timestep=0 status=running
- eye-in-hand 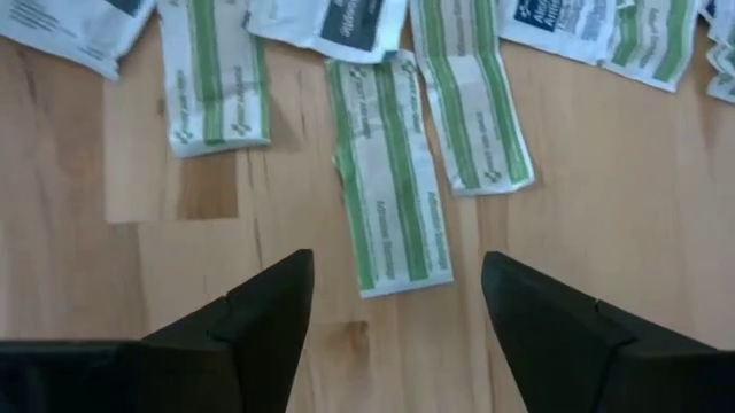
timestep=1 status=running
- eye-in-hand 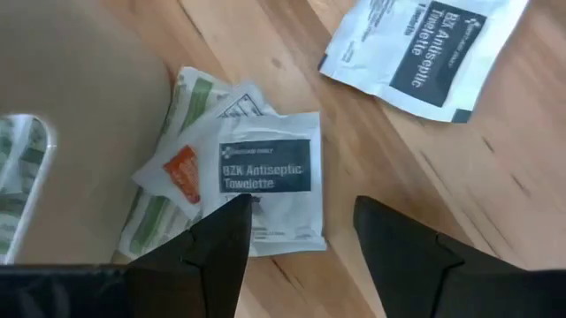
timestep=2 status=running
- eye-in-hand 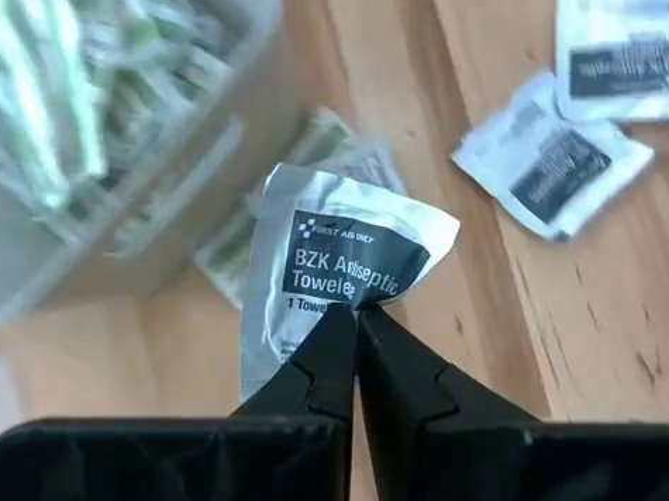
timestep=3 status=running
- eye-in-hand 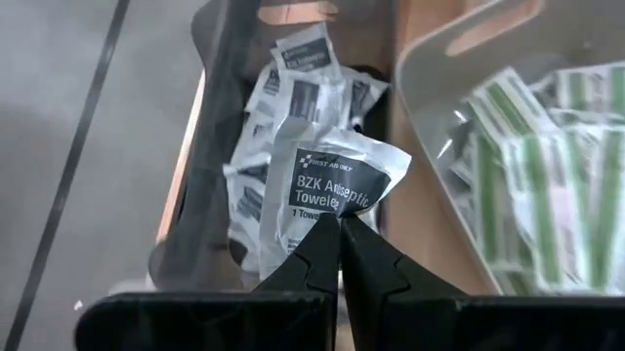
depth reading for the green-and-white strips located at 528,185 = 0.172 metres.
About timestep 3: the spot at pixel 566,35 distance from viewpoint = 0.201 metres.
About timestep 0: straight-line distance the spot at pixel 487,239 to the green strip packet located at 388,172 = 0.045 metres.
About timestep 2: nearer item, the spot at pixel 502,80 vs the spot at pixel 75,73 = The spot at pixel 75,73.
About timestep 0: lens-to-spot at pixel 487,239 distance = 0.140 metres.
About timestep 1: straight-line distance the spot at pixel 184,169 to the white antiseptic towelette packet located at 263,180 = 0.035 metres.
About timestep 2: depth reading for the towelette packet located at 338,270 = 0.106 metres.
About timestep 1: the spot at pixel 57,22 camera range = 0.068 metres.
